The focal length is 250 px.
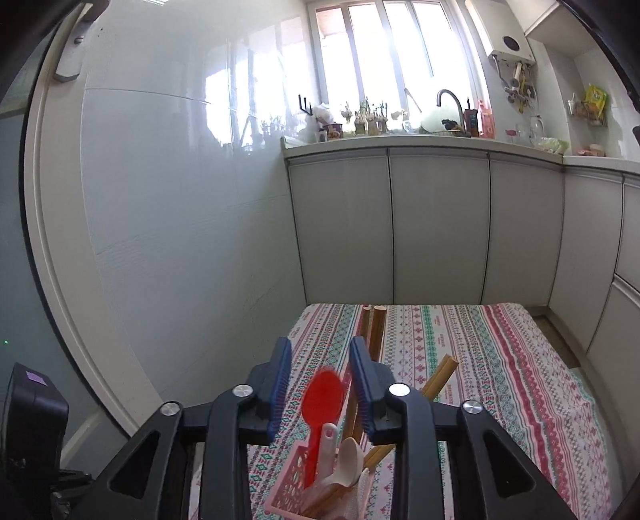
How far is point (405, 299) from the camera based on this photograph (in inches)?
40.01

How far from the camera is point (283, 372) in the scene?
9.0 centimetres

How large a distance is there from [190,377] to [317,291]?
73.1 cm

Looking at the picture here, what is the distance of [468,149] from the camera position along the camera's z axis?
0.703m

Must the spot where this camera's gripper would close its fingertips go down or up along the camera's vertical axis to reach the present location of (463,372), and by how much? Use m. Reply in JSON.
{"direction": "down", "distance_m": 0.123}

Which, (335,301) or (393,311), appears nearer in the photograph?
(393,311)

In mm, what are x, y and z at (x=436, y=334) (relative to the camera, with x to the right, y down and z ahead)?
(242, 111, 470)

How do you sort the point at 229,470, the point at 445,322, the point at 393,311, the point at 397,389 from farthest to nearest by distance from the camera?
the point at 393,311 > the point at 445,322 > the point at 397,389 > the point at 229,470

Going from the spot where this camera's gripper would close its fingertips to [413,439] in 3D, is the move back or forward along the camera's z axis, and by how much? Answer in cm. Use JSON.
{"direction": "back", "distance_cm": 7.5}

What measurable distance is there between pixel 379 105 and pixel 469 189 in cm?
91.6

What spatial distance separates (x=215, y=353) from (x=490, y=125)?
177.8 centimetres

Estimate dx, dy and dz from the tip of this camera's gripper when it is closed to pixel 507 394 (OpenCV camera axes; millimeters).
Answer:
(303, 148, 155)

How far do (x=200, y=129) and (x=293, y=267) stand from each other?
664 mm

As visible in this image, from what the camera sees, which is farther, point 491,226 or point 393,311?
point 491,226

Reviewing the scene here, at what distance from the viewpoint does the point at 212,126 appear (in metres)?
0.494

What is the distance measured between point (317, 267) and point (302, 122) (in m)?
0.738

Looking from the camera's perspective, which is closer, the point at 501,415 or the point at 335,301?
the point at 501,415

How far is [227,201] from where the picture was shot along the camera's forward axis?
0.592 m

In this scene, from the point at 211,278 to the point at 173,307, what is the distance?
13.7 cm

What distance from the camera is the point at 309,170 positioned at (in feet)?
2.985

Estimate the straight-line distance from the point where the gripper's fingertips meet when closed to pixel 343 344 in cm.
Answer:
37.1

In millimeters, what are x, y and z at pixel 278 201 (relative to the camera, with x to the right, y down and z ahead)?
(-157, -296, 872)

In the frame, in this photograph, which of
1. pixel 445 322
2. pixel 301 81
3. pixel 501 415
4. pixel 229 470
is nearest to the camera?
pixel 229 470

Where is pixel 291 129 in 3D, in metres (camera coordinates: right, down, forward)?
(-0.130, -0.674, 0.942)

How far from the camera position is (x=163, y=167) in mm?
380

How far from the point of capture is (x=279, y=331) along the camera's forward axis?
90.1cm

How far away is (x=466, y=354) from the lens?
0.398m
